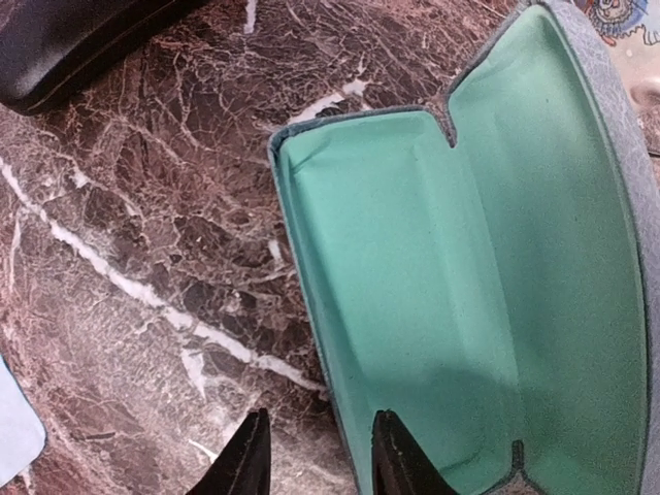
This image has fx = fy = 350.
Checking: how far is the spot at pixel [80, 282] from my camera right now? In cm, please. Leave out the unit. 12.5
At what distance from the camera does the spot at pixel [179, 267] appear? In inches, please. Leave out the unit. 5.1
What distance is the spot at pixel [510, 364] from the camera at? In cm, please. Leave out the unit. 12.2
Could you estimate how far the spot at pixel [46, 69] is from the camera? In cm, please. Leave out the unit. 10.6
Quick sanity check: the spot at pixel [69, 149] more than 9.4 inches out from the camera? No
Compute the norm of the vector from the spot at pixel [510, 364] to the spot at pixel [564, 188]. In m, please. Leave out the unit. 0.075
